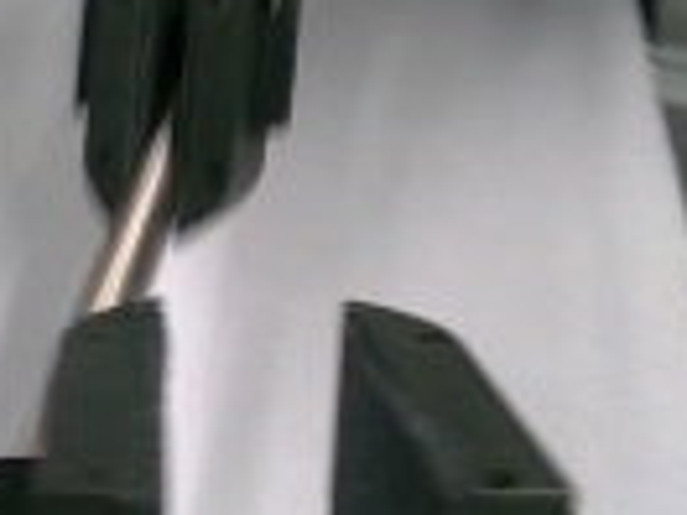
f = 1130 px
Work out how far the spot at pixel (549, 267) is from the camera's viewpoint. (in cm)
25.9 cm
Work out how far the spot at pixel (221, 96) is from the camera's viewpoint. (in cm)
17.5 cm
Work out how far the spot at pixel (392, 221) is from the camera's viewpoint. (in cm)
26.0 cm
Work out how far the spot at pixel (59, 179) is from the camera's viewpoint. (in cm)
25.0 cm
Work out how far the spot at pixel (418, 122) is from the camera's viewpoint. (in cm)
28.3 cm
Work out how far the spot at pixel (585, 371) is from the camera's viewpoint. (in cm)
24.2 cm
